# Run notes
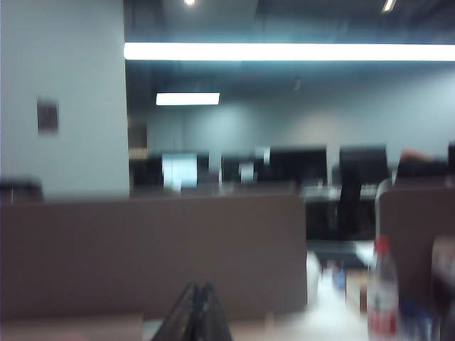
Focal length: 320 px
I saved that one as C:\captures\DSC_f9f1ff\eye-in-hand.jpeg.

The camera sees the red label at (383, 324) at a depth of 0.72 metres.
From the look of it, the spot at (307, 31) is 4.22 metres from the camera.
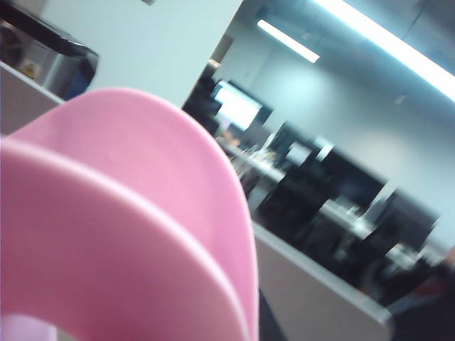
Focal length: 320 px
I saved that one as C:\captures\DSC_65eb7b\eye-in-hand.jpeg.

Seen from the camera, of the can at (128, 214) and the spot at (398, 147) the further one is the spot at (398, 147).
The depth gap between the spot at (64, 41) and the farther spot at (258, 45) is 3.37 metres.
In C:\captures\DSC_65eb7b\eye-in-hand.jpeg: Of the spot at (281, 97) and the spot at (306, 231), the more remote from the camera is the spot at (281, 97).
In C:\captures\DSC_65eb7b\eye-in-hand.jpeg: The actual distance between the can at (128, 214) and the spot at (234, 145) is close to 3.39 metres.
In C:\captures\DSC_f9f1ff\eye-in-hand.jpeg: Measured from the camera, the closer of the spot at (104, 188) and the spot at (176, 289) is the spot at (176, 289).
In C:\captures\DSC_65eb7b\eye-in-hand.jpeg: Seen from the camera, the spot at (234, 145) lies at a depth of 3.44 metres.
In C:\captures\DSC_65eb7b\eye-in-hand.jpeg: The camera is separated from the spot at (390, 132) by 3.81 metres.
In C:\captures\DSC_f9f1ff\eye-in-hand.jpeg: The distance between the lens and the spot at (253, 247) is 0.84 metres.
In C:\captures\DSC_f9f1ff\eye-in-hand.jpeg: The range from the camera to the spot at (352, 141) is 4.48 metres.
